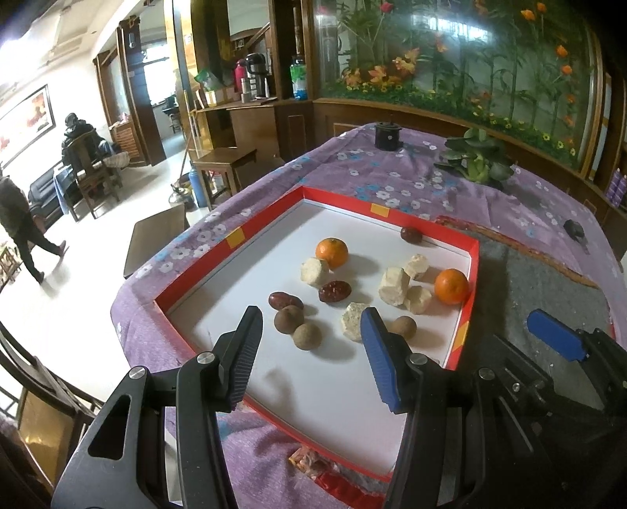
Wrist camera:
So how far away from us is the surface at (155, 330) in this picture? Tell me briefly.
The depth of the surface at (155, 330) is 20.5 cm.
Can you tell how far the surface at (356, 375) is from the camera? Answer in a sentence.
The surface at (356, 375) lies at roughly 17.0 cm from the camera.
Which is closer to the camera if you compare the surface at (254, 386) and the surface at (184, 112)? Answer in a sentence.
Comparing the surface at (254, 386) and the surface at (184, 112), the smaller distance from the camera belongs to the surface at (254, 386).
